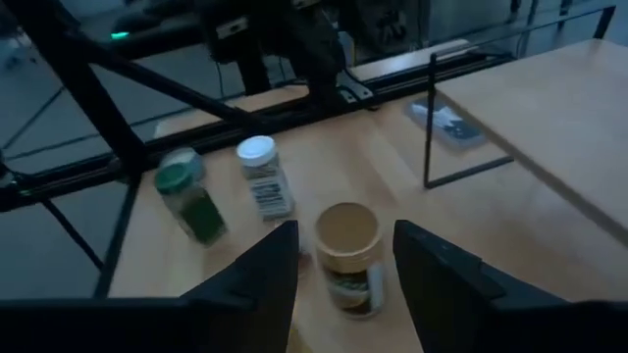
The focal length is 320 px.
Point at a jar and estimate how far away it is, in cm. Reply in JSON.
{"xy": [186, 197], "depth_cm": 36.7}
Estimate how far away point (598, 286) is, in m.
0.297
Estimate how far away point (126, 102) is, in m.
2.818
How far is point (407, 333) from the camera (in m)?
0.295
